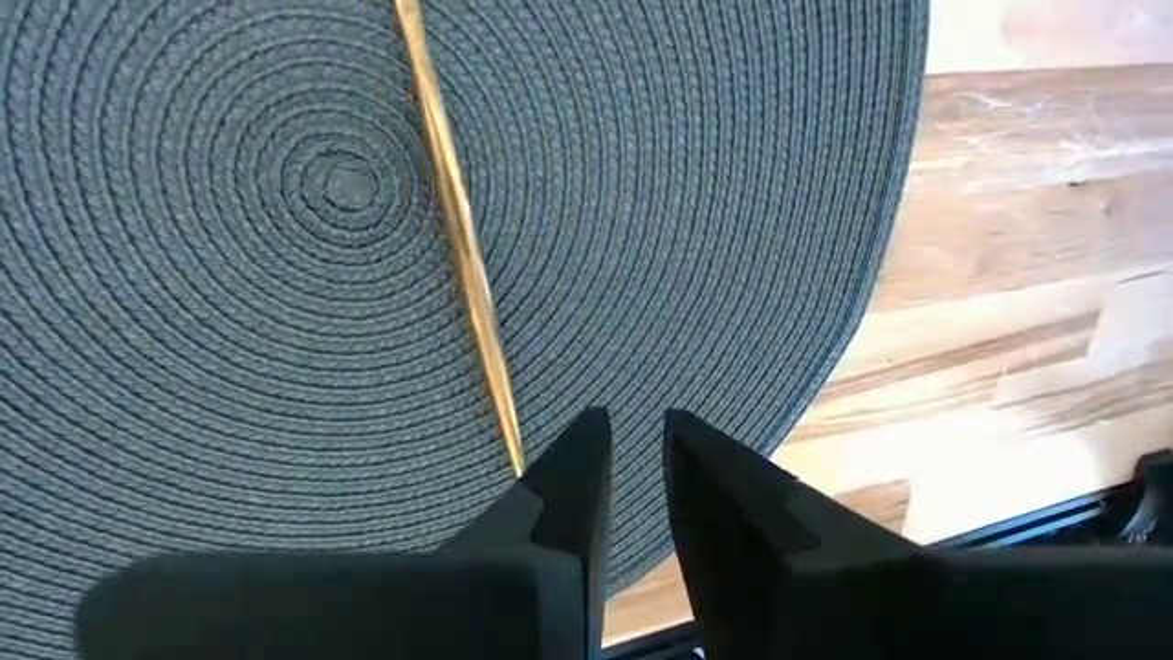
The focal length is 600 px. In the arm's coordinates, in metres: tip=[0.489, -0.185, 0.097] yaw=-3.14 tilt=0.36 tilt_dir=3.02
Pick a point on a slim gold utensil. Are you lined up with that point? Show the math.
Slim gold utensil: pixel (470, 268)
Spot straight below the gripper: (528, 300)
Error right in the image ≈ -0.017 m
Error up in the image ≈ 0.012 m
Image right, in the arm's axes = (cos(yaw), sin(yaw)) = (cos(-3.14), sin(-3.14)) = (-1.000, -0.002)
Image up, in the arm's axes = (-sin(yaw), cos(yaw)) = (0.002, -1.000)
Move = error right × image right + error up × image up = -0.017 × (-1.000, -0.002) + 0.012 × (0.002, -1.000) = (0.017, -0.012) m
Goal = tip + move = (0.489, -0.185) + (0.017, -0.012) = (0.506, -0.197) m
Distance to move = √(0.017² + (-0.012)²) = 0.021 m
Lined up (within 0.02 m)? 0.021 ≥ 0.02, so no
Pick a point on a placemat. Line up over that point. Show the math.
Placemat: pixel (275, 239)
Spot straight below the gripper: (528, 300)
Error right in the image ≈ -0.067 m
Error up in the image ≈ 0.025 m
Image right, in the arm's axes = (cos(yaw), sin(yaw)) = (cos(-3.14), sin(-3.14)) = (-1.000, -0.002)
Image up, in the arm's axes = (-sin(yaw), cos(yaw)) = (0.002, -1.000)
Move = error right × image right + error up × image up = -0.067 × (-1.000, -0.002) + 0.025 × (0.002, -1.000) = (0.067, -0.025) m
Goal = tip + move = (0.489, -0.185) + (0.067, -0.025) = (0.556, -0.210) m
Distance to move = √(0.067² + (-0.025)²) = 0.072 m
Lined up before moving (within 0.02 m)? 0.072 ≥ 0.02, so no
